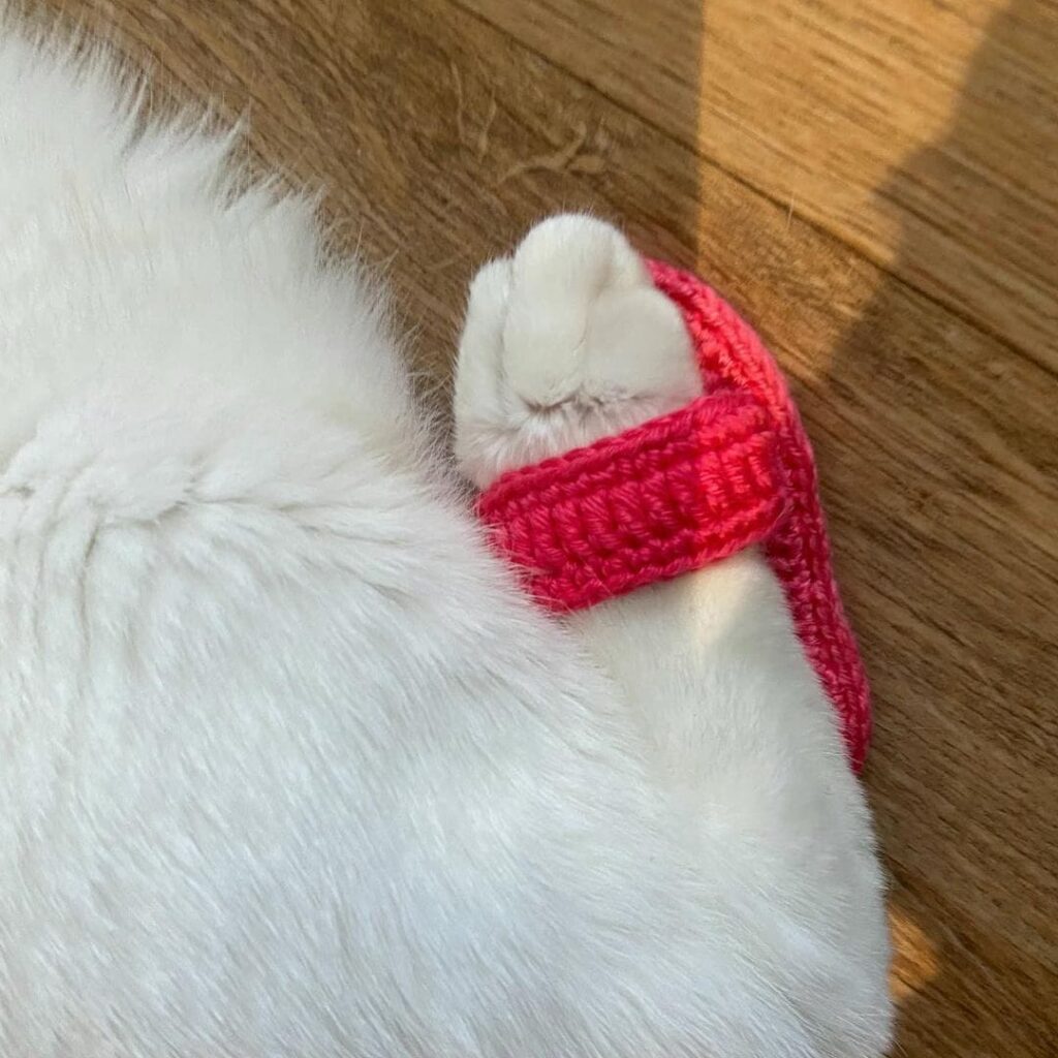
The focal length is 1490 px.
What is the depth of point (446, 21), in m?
0.23
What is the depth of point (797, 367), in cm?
21.8
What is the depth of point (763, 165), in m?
0.22
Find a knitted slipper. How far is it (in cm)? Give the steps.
Pixel: (693, 498)
Opposite edges: (596, 443), (867, 685)
Apparent size = √((867 − 596)² + (685 − 443)²) = 363 px
Physical size ≈ 4.6 cm
Distance from the camera = focal length × physical size / apparent size = 1490 × 4.6 / 363 = 18.9 cm
